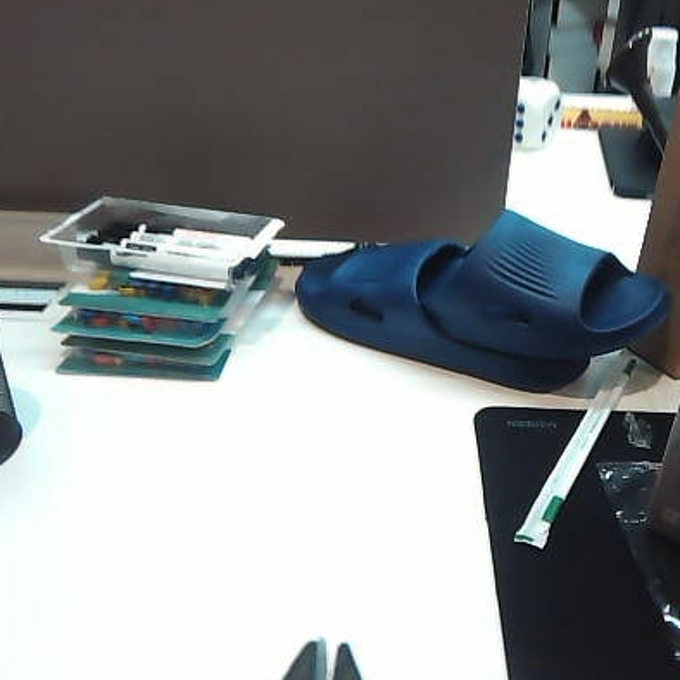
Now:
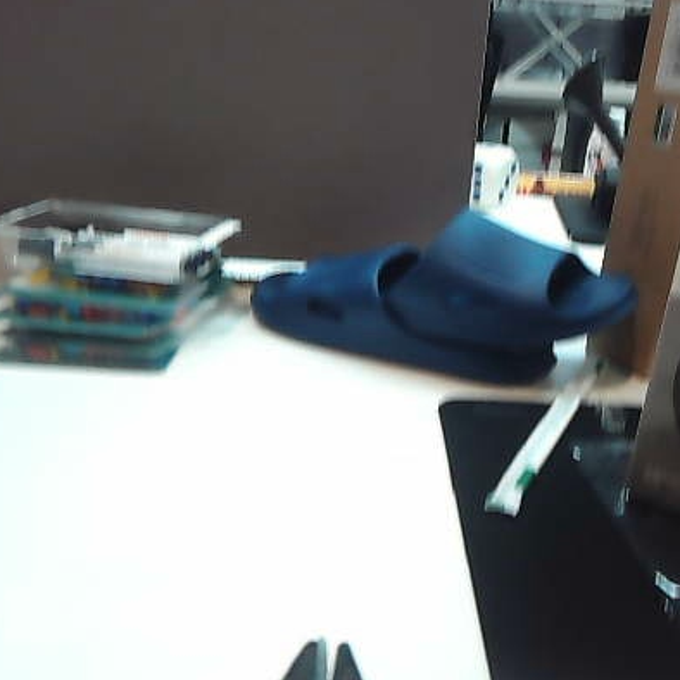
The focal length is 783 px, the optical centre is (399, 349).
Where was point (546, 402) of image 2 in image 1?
[578, 410]
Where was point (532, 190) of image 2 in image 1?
[577, 123]
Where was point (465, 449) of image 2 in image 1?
[497, 465]
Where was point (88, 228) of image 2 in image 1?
[140, 229]
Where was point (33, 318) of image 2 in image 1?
[96, 327]
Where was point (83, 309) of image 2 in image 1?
[142, 318]
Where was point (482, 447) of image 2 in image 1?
[513, 465]
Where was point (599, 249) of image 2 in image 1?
[642, 206]
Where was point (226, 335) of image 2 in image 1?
[274, 329]
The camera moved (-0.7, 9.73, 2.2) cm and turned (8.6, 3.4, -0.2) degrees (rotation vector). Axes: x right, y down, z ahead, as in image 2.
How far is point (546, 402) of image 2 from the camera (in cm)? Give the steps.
Match in image 1: (578, 410)
Lens distortion: small
Without the rotation = (578, 410) rotated by (-8.6, -3.4, 0.2) degrees = (533, 530)
Disparity in y = 530 - 402 = 128 px
Pixels from centre = 530 - 349 = 181 px
Depth = (focal length * move down - pixels from centre * move ahead) / disparity = (783 * 9.73 - 181 * 2.2) / 128 = (7618.59 - 398.2) / 128 = 7220.39 / 128 = 56.4 cm
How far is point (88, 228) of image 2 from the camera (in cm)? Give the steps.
Match in image 1: (140, 229)
Lens distortion: small
Without the rotation = (140, 229) rotated by (-8.6, -3.4, 0.2) degrees = (91, 345)
Disparity in y = 345 - 228 = 117 px
Pixels from centre = 345 - 349 = -4 px
Depth = (focal length * move down - pixels from centre * move ahead) / disparity = (783 * 9.73 - (-4) * 2.2) / 117 = (7618.59 - (-8.8)) / 117 = 7627.39 / 117 = 65.2 cm
